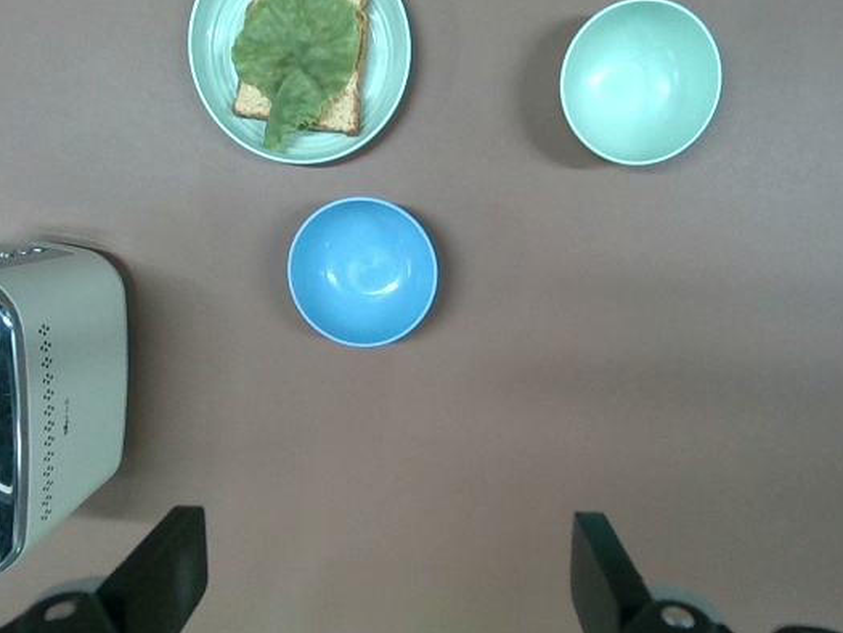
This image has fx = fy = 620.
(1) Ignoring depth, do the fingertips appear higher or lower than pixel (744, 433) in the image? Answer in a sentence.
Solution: The fingertips are lower in the image.
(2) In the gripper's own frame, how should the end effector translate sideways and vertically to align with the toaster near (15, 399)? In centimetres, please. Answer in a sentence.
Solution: To center the toaster near (15, 399) on the tool axis, the gripper moves 29.8 centimetres left and 3.0 centimetres down.
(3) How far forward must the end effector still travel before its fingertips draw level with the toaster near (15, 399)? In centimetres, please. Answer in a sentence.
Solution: Along where the gripper points, the separation between its tips and the toaster near (15, 399) is 29.2 centimetres.
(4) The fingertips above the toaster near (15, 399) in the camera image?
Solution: No.
